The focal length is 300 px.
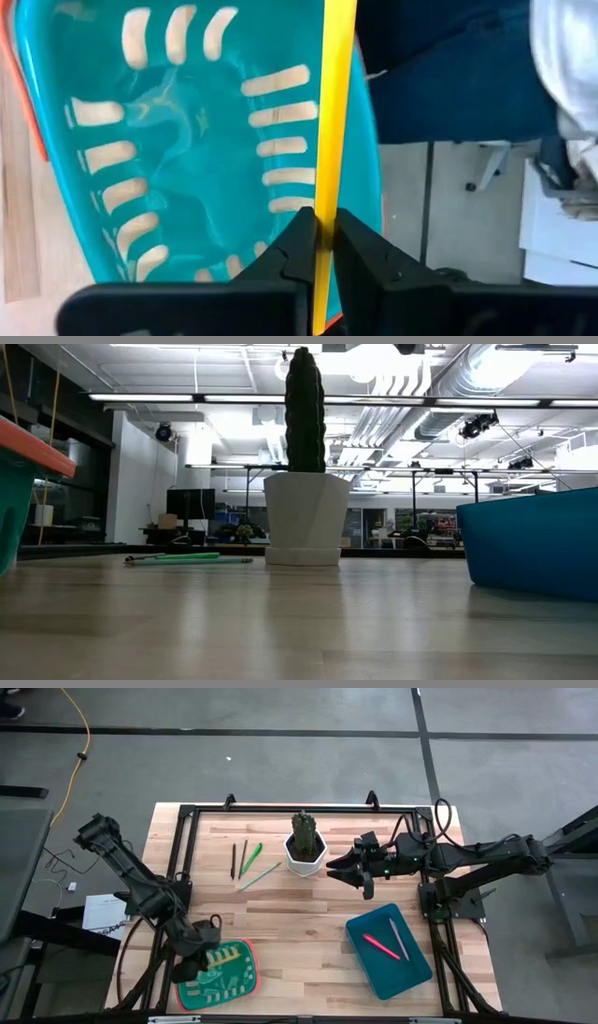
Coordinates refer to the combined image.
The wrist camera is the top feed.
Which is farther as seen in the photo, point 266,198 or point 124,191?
point 266,198

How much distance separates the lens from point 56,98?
0.357 ft

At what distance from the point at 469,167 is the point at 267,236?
5.179 ft

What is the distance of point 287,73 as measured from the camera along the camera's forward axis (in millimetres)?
225

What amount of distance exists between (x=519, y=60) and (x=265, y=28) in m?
0.423

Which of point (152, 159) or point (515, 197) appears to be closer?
point (152, 159)

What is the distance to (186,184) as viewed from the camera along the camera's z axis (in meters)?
0.231

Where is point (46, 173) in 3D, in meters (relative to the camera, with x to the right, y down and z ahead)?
(-0.160, 0.002, 0.189)

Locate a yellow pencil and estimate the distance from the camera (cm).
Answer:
(332, 111), 8.4 cm

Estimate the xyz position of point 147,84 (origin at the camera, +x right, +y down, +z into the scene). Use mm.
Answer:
(-103, -59, 202)

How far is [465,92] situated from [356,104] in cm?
41.6

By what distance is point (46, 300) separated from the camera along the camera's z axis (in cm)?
19.4

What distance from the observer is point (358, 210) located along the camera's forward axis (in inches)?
9.23

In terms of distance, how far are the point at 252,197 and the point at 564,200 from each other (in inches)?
58.90

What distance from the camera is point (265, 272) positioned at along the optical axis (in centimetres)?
6.2

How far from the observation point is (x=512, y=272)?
196.6 cm

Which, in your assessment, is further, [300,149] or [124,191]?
[300,149]

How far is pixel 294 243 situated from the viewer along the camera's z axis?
0.077 m
